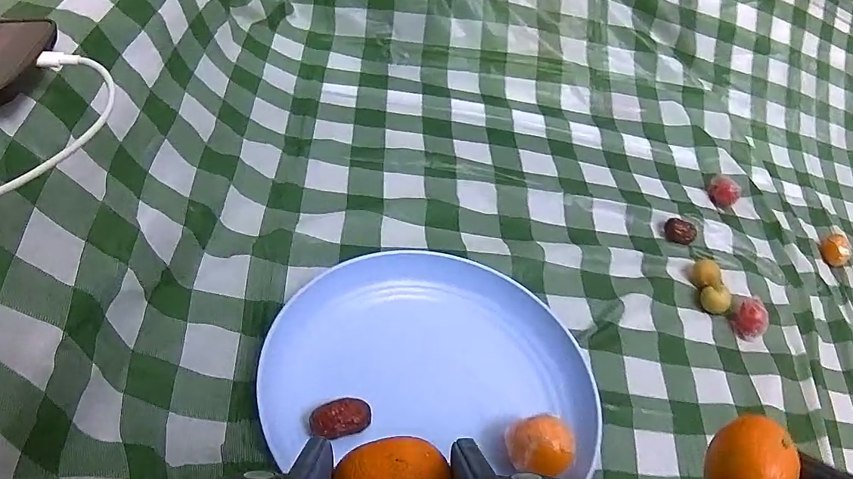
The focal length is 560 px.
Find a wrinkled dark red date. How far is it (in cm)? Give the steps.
Position in the image: (337, 418)
Edges: (309, 425), (370, 410)
Apparent span = √((370 − 309)² + (425 − 410)²) = 63 px
Real span ≈ 3.4 cm
Depth = focal length × real span ÷ apparent span = 560 × 3.4 ÷ 63 = 30.2 cm
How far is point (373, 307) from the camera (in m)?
0.355
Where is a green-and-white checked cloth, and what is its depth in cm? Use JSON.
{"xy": [501, 40], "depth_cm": 54.0}
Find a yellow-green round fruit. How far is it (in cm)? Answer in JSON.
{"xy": [715, 299], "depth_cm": 41.0}
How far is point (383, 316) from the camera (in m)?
0.354
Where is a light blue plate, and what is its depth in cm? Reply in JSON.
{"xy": [451, 353], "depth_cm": 34.9}
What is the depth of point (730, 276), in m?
0.451
